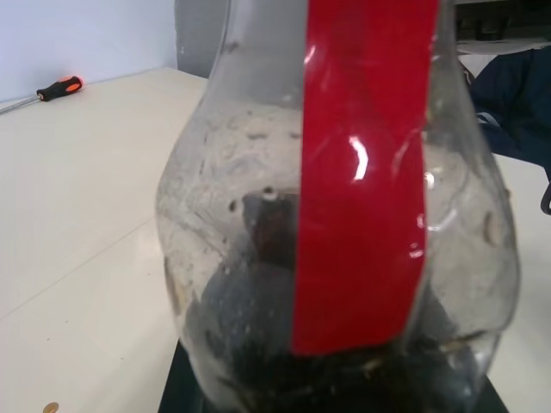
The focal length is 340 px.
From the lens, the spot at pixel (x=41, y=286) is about 25.8 centimeters away.
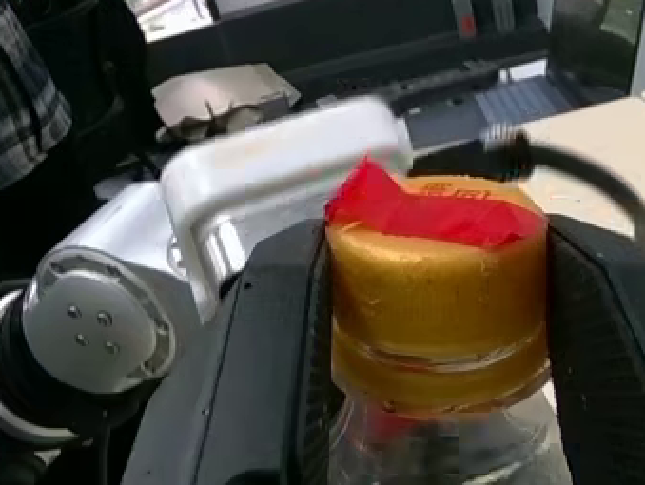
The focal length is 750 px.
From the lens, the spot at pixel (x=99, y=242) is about 27.2 centimeters away.
